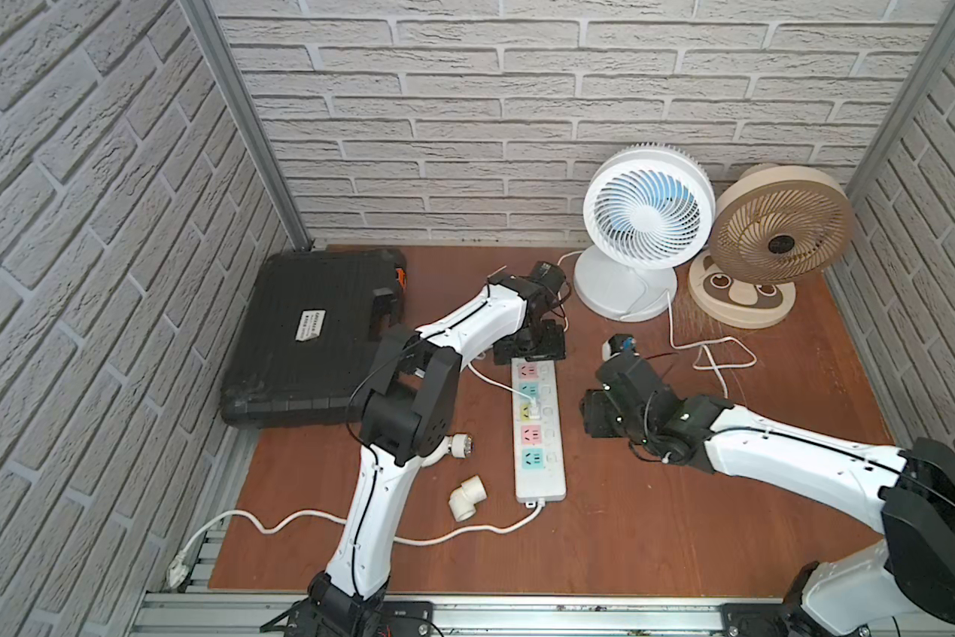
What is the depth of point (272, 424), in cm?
91.5
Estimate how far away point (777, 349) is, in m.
1.063
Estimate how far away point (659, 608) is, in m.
0.786
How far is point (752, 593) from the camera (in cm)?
79.1
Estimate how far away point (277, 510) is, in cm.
85.7
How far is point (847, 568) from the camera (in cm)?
58.7
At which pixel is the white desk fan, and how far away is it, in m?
(647, 208), 0.908 m
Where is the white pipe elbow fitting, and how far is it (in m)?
(464, 501), 0.844 m
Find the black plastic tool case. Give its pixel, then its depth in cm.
(317, 330), 98.3 cm
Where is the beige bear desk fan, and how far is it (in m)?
(774, 230), 0.922 m
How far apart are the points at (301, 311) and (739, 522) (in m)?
0.834
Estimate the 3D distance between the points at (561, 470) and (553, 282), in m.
0.303
